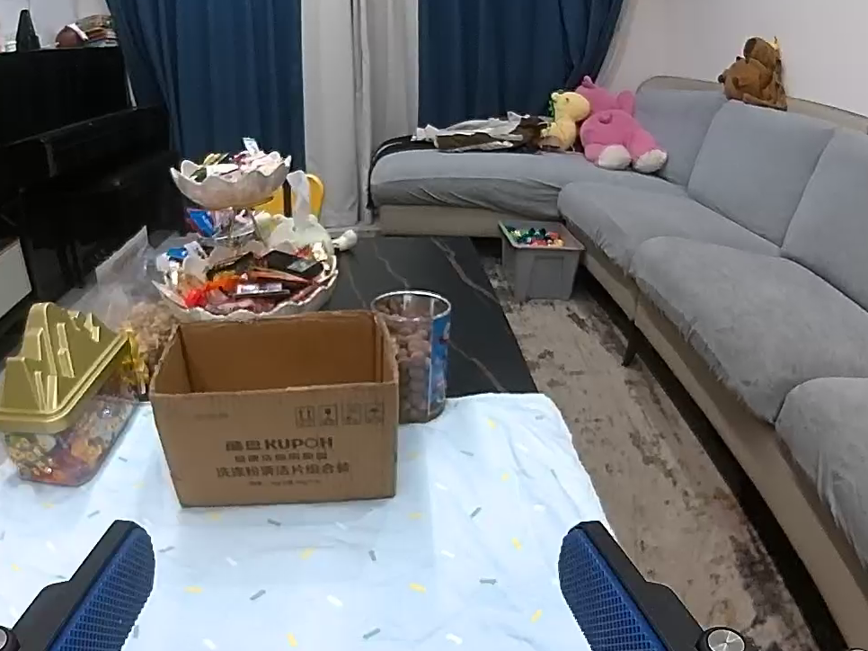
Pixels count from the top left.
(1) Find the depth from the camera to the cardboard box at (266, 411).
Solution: about 50 centimetres
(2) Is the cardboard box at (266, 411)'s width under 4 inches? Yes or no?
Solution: no
